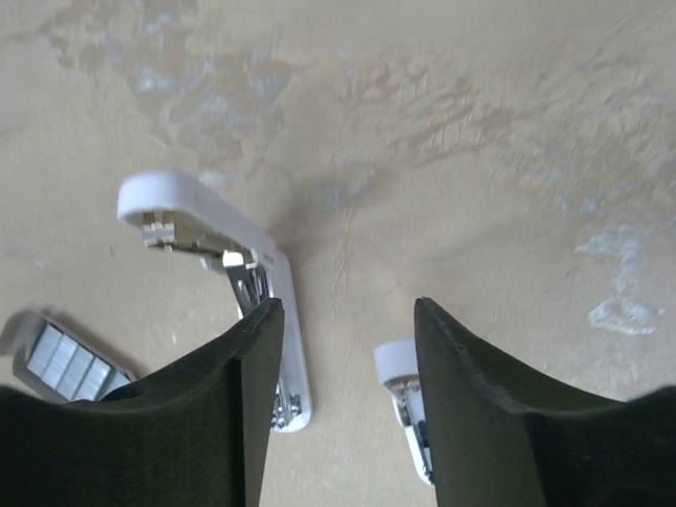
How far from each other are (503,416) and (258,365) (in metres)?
0.062

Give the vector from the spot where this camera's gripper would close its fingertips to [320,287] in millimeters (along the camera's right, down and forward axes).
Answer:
(-13, 2, 118)

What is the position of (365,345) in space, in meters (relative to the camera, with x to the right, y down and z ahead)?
(0.016, 0.053, 0.263)

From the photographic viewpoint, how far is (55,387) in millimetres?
293

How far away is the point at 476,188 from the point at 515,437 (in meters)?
0.211

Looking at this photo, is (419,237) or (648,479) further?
(419,237)

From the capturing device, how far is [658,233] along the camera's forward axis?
234 mm

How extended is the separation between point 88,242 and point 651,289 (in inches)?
13.01

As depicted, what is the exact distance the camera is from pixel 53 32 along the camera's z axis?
299 mm

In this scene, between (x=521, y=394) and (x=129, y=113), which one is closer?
(x=521, y=394)

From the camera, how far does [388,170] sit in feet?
0.851

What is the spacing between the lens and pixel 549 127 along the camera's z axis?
243mm

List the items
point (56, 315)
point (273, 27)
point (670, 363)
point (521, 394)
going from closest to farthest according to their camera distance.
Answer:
point (521, 394) → point (670, 363) → point (273, 27) → point (56, 315)

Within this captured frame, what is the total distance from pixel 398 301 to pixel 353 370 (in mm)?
48

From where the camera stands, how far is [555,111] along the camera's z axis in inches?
9.55

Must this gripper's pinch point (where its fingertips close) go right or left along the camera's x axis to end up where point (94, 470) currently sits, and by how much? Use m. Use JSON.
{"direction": "left", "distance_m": 0.028}

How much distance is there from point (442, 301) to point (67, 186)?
0.245m

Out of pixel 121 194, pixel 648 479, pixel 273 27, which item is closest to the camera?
pixel 648 479

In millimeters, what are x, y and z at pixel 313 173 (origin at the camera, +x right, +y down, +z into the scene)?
(-14, -46, 268)

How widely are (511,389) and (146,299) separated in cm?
25.9

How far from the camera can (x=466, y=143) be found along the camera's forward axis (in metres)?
0.251

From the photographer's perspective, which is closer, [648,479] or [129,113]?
[648,479]

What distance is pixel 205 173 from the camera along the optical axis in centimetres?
28.0

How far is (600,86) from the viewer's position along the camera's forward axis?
0.238 m

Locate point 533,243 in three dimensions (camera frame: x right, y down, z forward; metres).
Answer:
(0.107, -0.005, 0.245)

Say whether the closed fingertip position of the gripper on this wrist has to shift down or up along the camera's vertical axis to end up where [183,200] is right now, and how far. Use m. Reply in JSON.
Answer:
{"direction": "up", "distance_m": 0.036}

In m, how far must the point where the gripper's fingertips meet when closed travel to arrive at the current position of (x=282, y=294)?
0.110
